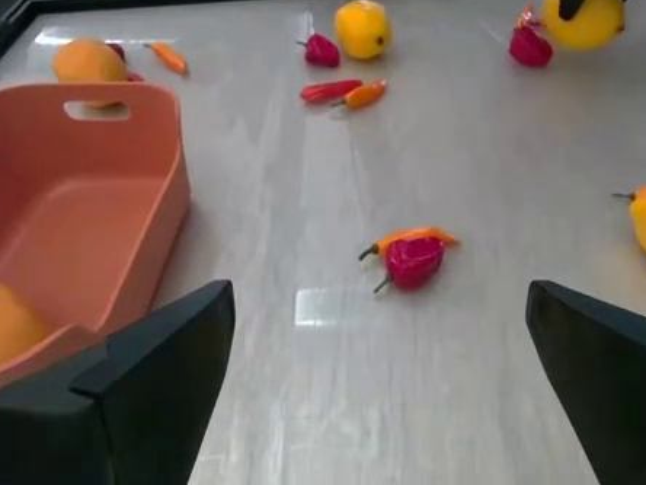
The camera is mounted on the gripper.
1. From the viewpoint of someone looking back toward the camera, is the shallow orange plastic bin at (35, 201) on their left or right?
Right.
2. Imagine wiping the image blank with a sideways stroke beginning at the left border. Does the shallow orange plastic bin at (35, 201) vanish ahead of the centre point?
Yes.
